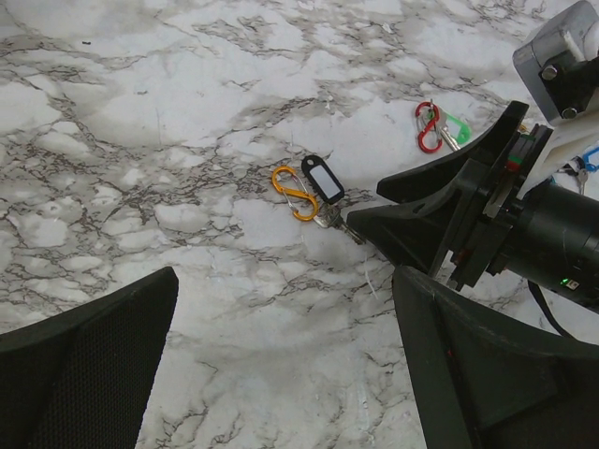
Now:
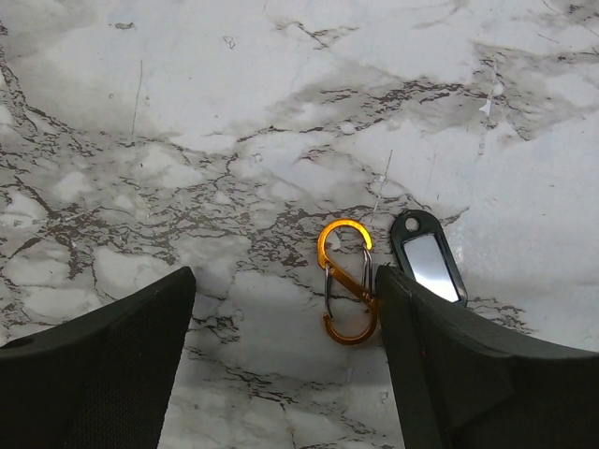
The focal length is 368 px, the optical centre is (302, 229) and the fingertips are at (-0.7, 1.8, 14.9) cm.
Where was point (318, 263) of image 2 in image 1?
[275, 188]
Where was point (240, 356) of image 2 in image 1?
[246, 243]
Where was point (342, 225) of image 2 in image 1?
[280, 170]
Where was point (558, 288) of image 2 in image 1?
[382, 176]
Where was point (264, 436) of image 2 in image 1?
[270, 280]
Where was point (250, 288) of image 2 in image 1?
[242, 208]
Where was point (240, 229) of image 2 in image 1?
[230, 180]
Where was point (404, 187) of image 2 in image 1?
[302, 146]
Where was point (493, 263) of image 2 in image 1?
[351, 172]
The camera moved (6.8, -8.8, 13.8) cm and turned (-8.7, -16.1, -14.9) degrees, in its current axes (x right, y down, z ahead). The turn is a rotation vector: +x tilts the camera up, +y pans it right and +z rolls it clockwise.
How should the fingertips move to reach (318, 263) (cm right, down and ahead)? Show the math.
Same point in image 1: (275, 188)
Lens distortion: small
With the camera's turn undone = (275, 188) rotated by (8.7, 16.1, 14.9) degrees = (399, 137)
Disparity in y = 137 - 263 = -126 px
Pixels from centre = 137 - 229 = -92 px
Depth = (focal length · move down - pixels from centre · move ahead) / disparity = (368 · (-8.8) - (-92) · 13.8) / (-126) = (-3238.4 - (-1269.6)) / (-126) = -1968.8 / (-126) = 15.6 cm
Right of the camera = (x - centre x) · depth / focal length = (318 - 302) · 15.6 / 368 = 0.7 cm
Down from the camera = (y - centre y) · depth / focal length = (263 - 229) · 15.6 / 368 = 1.4 cm
From the fingertips = (right, down, depth) - fingertips = (0.7, 1.4, 15.6) - (-0.7, 1.8, 14.9) = (1.4, -0.4, 0.7) cm
Between the fingers? maybe
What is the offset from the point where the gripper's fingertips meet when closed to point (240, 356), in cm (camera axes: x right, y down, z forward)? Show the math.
Same point in image 1: (246, 243)
Lens distortion: small
With the camera's turn undone = (246, 243) rotated by (8.7, 16.1, 14.9) degrees = (355, 186)
Disparity in y = 186 - 356 = -170 px
Pixels from centre = 186 - 229 = -43 px
Depth = (focal length · move down - pixels from centre · move ahead) / disparity = (368 · (-8.8) - (-43) · 13.8) / (-170) = (-3238.4 - (-593.4)) / (-170) = -2645 / (-170) = 15.6 cm
Right of the camera = (x - centre x) · depth / focal length = (240 - 302) · 15.6 / 368 = -2.6 cm
Down from the camera = (y - centre y) · depth / focal length = (356 - 229) · 15.6 / 368 = 5.4 cm
From the fingertips = (right, down, depth) - fingertips = (-2.6, 5.4, 15.6) - (-0.7, 1.8, 14.9) = (-1.9, 3.6, 0.7) cm
Between the fingers? no
